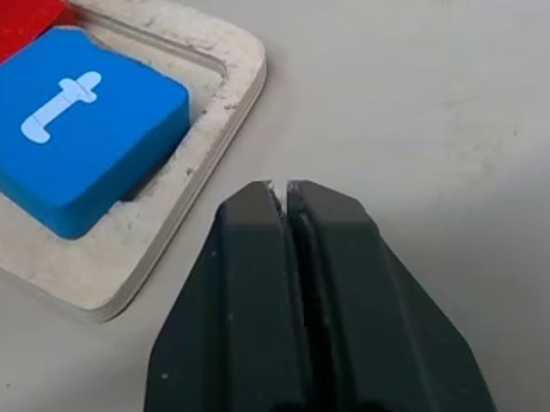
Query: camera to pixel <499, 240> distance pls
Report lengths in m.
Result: 0.11 m.
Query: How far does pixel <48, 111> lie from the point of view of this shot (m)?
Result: 0.11 m.
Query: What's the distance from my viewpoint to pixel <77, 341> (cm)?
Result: 10 cm.
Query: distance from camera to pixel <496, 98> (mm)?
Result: 121 mm.
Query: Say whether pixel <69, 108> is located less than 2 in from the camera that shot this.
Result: No.
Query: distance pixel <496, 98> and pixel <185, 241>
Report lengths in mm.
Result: 60 mm.
